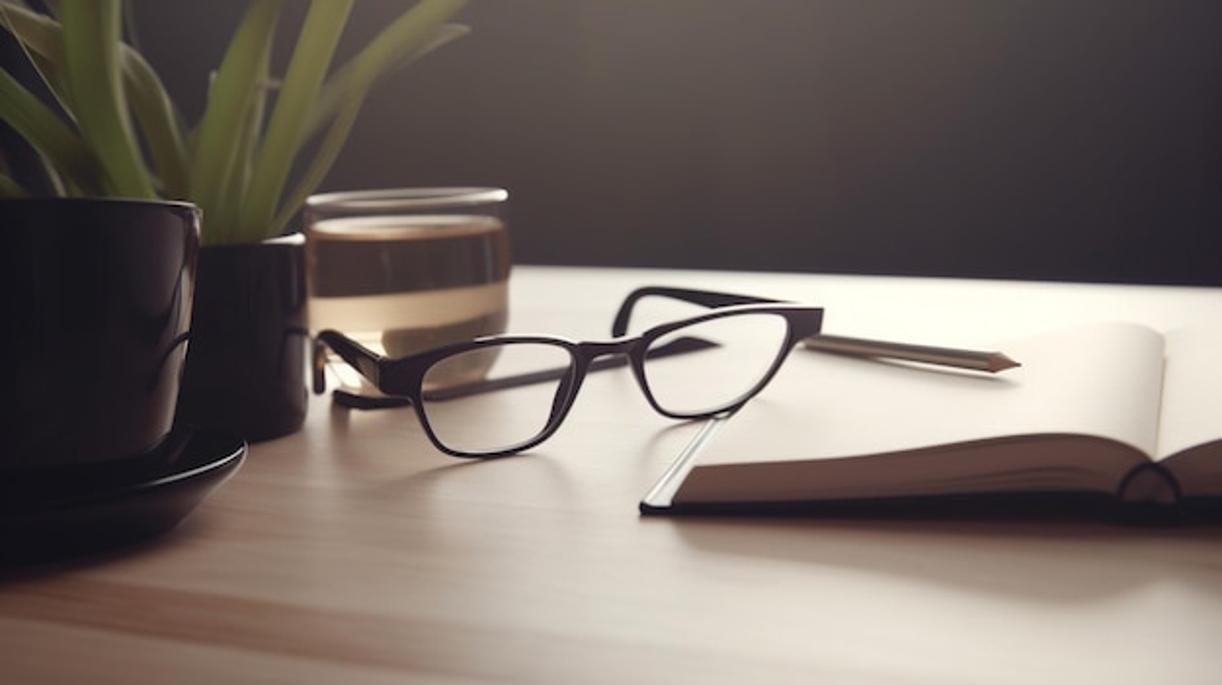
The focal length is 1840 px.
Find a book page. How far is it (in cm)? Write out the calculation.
Position in the image: (957, 414)
Endpoints: (699, 453), (1156, 395)
Size in pixels = √((1156 − 699)² + (453 − 395)²) = 461 px
True size ≈ 13.0 cm
Depth = focal length × true size / size in pixels = 1840 × 13.0 / 461 = 51.9 cm
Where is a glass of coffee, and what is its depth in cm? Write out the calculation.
Position in the image: (408, 268)
Endpoints: (307, 278), (510, 258)
Size in pixels = √((510 − 307)² + (278 − 258)²) = 204 px
True size ≈ 7.0 cm
Depth = focal length × true size / size in pixels = 1840 × 7.0 / 204 = 63.1 cm
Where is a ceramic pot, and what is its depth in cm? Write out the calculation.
Position in the image: (248, 340)
Endpoints: (239, 434), (260, 242)
Size in pixels = √((260 − 239)² + (434 − 242)²) = 193 px
True size ≈ 5.9 cm
Depth = focal length × true size / size in pixels = 1840 × 5.9 / 193 = 56.2 cm
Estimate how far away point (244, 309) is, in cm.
56.2
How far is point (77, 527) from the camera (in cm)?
45.8
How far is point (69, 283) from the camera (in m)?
0.447
